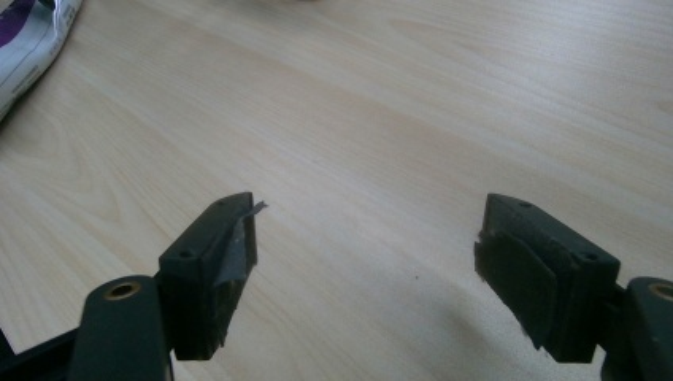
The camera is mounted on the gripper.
the surface at (496, 78) ↔ the surface at (372, 246) distance (inches): 4.5
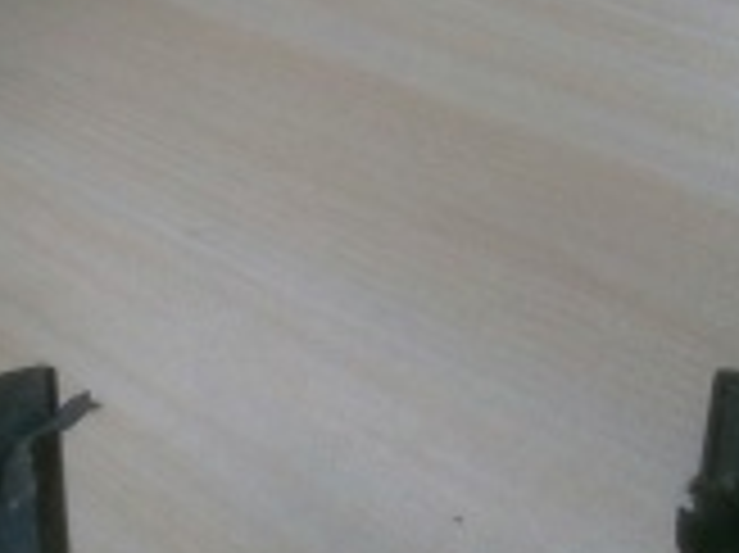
the surface at (92, 464) ↔ the surface at (151, 487) distance (inches): 0.5
